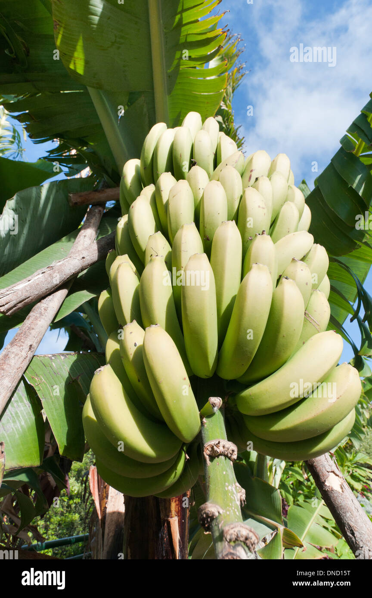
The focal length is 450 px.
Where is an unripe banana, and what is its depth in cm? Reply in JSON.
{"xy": [226, 271], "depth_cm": 58.7}
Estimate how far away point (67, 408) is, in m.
0.70
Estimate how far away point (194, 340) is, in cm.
54.2
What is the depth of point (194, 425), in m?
0.52
